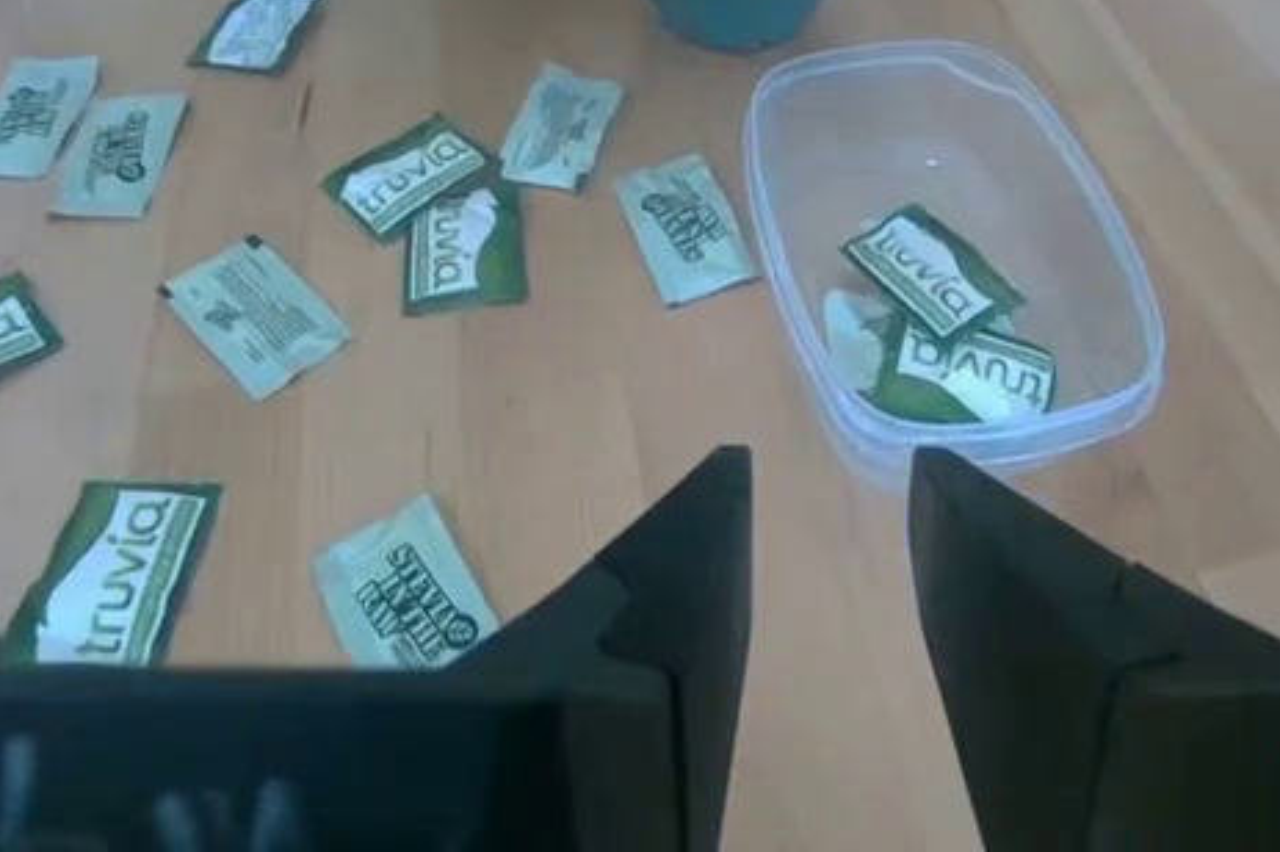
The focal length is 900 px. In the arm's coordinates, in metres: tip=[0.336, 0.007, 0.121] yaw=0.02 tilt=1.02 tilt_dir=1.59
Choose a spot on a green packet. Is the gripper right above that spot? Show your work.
Green packet: pixel (95, 615)
Where the gripper would land: (795, 766)
Gap right in the picture ≈ -0.177 m
Gap up in the picture ≈ 0.034 m
Picture right, in the arm's axes = (cos(yaw), sin(yaw)) = (cos(0.02), sin(0.02)) = (1.000, 0.020)
Picture up, in the arm's axes = (-sin(yaw), cos(yaw)) = (-0.020, 1.000)
Move = gap right · picture right + gap up · picture up = -0.177 · (1.000, 0.020) + 0.034 · (-0.020, 1.000) = (-0.178, 0.030) m
New position = tip + move = (0.336, 0.007) + (-0.178, 0.030) = (0.158, 0.037) m
Distance to move = √((-0.178)² + 0.030²) = 0.181 m
Lined up (within 0.02 m)? 0.181 ≥ 0.02, so no
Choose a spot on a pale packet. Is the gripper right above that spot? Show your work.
Pale packet: pixel (45, 89)
Where the gripper would land: (795, 766)
Gap right in the picture ≈ -0.281 m
Gap up in the picture ≈ 0.235 m
Picture right, in the arm's axes = (cos(yaw), sin(yaw)) = (cos(0.02), sin(0.02)) = (1.000, 0.020)
Picture up, in the arm's axes = (-sin(yaw), cos(yaw)) = (-0.020, 1.000)
Move = gap right · picture right + gap up · picture up = -0.281 · (1.000, 0.020) + 0.235 · (-0.020, 1.000) = (-0.286, 0.229) m
New position = tip + move = (0.336, 0.007) + (-0.286, 0.229) = (0.050, 0.236) m
Distance to move = √((-0.286)² + 0.229²) = 0.366 m
Lined up (within 0.02 m)? 0.366 ≥ 0.02, so no
